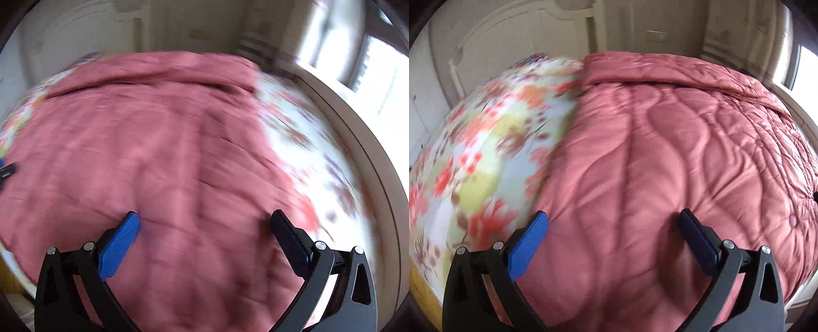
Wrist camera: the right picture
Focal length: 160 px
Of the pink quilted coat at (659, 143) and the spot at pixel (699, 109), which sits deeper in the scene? The more distant is the spot at pixel (699, 109).
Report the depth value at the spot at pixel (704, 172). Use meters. Its depth is about 0.129 m.
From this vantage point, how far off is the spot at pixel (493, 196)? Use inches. Maybe 5.6 in.
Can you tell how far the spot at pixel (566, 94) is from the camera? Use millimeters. I'd say 276 mm.
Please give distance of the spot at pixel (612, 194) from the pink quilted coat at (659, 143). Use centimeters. About 7.2 cm apart.
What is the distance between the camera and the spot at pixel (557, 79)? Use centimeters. It's about 31.1 cm away.
